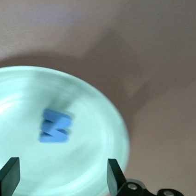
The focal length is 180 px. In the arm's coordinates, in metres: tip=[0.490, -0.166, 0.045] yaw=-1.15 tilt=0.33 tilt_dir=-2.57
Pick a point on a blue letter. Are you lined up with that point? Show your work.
Blue letter: at (55, 126)
Spot straight below the gripper: (64, 143)
Error right in the image ≈ -0.008 m
Error up in the image ≈ 0.024 m
Image right, in the arm's axes = (cos(yaw), sin(yaw)) = (cos(-1.15), sin(-1.15)) = (0.408, -0.913)
Image up, in the arm's axes = (-sin(yaw), cos(yaw)) = (0.913, 0.408)
Move = error right × image right + error up × image up = -0.008 × (0.408, -0.913) + 0.024 × (0.913, 0.408) = (0.019, 0.017) m
Target = tip + move = (0.490, -0.166) + (0.019, 0.017) = (0.509, -0.149) m
Distance to move = √(0.019² + 0.017²) = 0.025 m
Lined up (within 0.02 m)? 0.025 ≥ 0.02, so no
